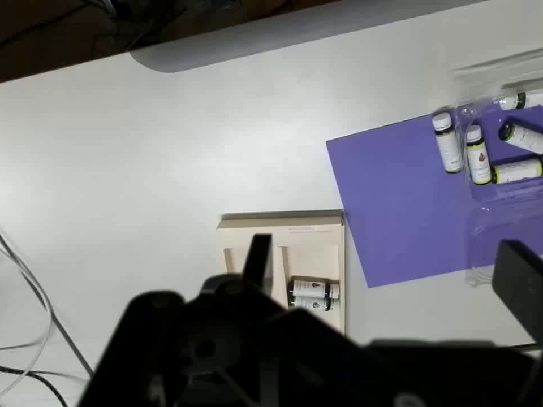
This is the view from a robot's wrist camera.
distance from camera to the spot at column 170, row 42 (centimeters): 51.9
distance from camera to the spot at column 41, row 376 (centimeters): 83.4
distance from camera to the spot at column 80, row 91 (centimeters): 55.6
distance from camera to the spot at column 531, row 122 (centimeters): 50.3
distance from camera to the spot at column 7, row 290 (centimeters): 73.5
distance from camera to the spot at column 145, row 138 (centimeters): 57.8
